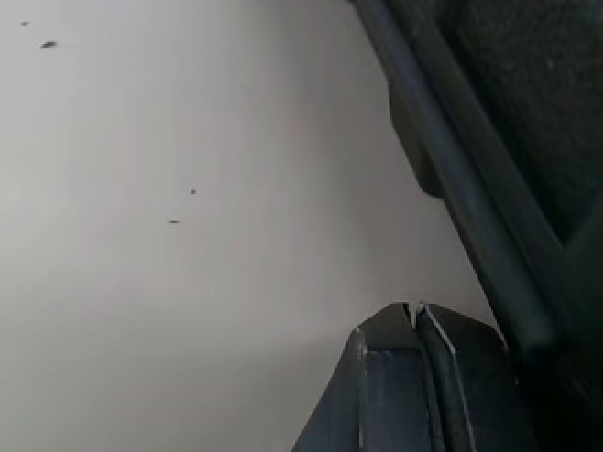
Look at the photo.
Q: nearer the camera? the point at x=321, y=218 or the point at x=451, y=10
A: point at x=451, y=10
Q: Identify the one closer to the camera: the point at x=378, y=13 or the point at x=255, y=79.
A: point at x=378, y=13
Q: Find the depth of the point at x=448, y=341. Answer in mm.
A: 73
Q: how far away is the point at x=464, y=99 from the camera in this shot
Answer in mm.
A: 77
